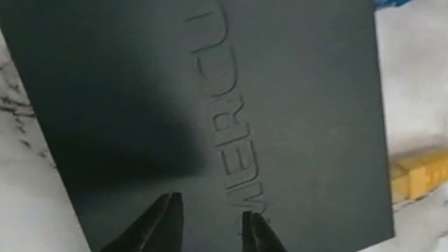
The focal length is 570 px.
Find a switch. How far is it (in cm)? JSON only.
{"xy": [194, 16], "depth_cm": 14.7}
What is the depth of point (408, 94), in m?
0.21
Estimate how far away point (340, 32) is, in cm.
16.2
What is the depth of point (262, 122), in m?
0.17
